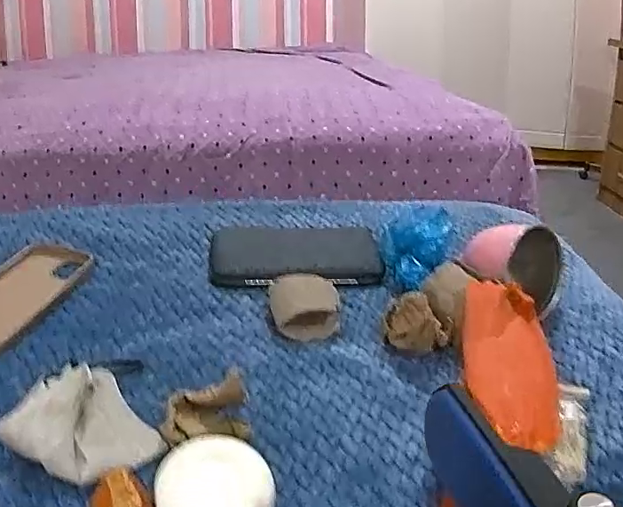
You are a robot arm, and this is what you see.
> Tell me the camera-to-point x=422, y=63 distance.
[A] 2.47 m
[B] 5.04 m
[A]
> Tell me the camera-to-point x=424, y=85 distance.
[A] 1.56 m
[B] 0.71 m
[A]
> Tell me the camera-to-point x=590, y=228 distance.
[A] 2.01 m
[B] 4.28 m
[A]
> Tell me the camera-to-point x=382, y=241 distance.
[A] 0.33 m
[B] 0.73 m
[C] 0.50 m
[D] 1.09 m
[C]
